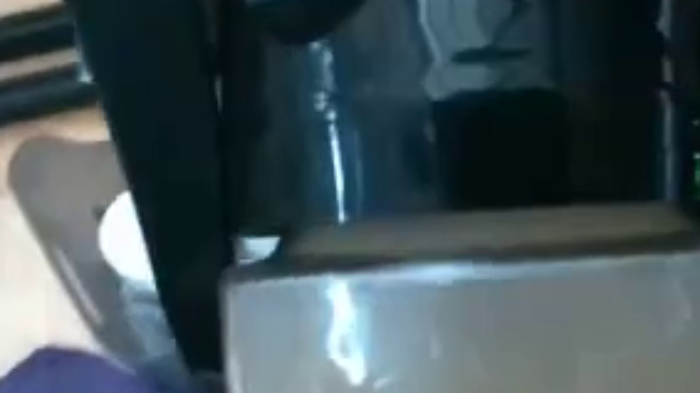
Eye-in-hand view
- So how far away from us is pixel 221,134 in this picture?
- roughly 7.1 cm
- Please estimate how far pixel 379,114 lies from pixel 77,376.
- roughly 33.8 cm
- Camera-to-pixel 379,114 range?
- roughly 6.2 cm
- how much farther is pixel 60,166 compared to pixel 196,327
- roughly 32.8 cm
